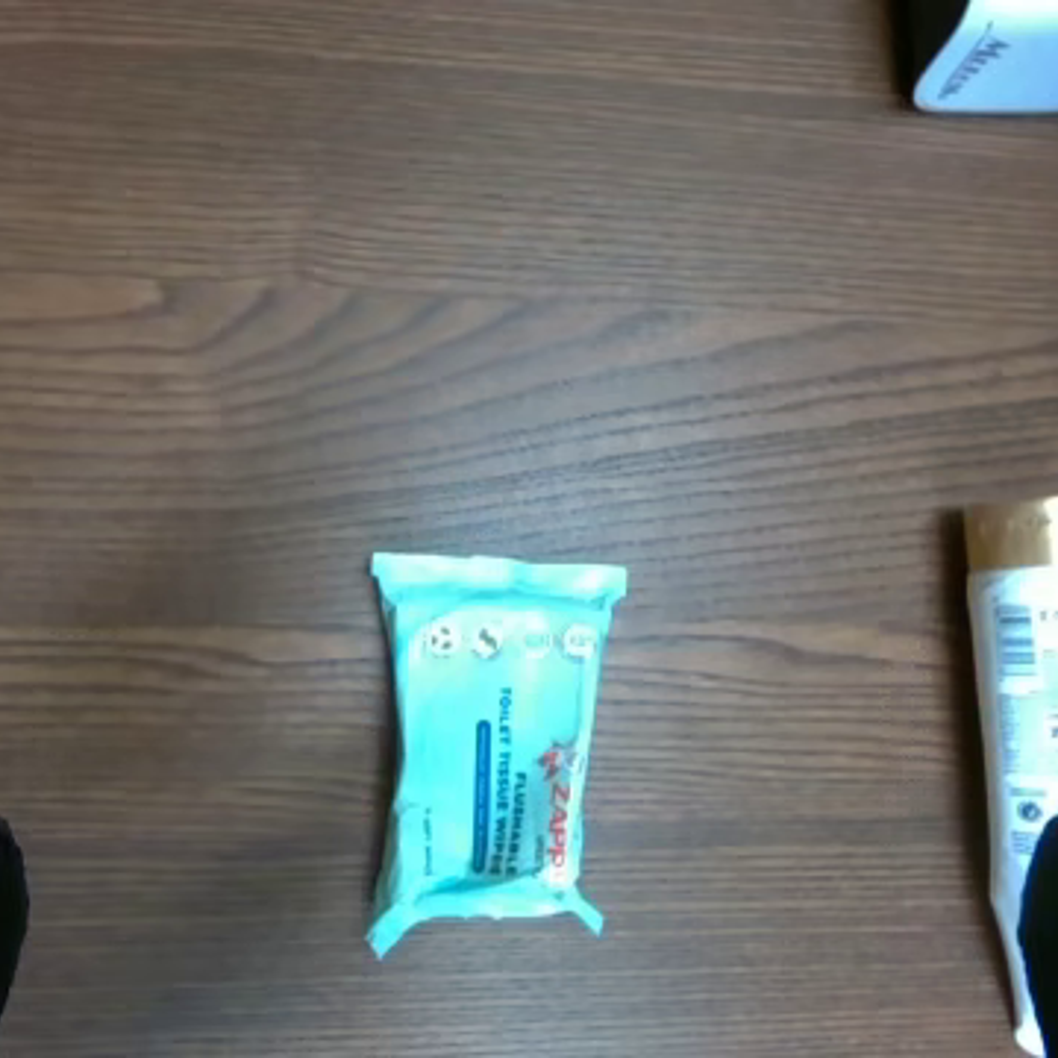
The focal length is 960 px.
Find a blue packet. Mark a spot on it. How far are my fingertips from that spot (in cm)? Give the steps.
Where the fingertips would meet: at (499, 870), depth ≈ 9.5 cm
Blue packet: at (492, 618), depth ≈ 31.9 cm
Forward = object depth − fingertip depth = 31.9 − 9.5 = 22.4 cm
Right of the fingertips ≈ -0.5 cm
Down from the fingertips ≈ -0.5 cm
Total distance = √(forward² + right² + down²) = √(22.4² + (-0.5)² + (-0.5)²) = 22.4 cm
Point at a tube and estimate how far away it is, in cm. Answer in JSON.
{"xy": [1041, 574], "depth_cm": 33.0}
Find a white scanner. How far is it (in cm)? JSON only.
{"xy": [1015, 57], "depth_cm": 35.6}
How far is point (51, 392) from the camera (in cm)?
32.9
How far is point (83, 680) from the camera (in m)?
0.322
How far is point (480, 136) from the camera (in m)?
0.360
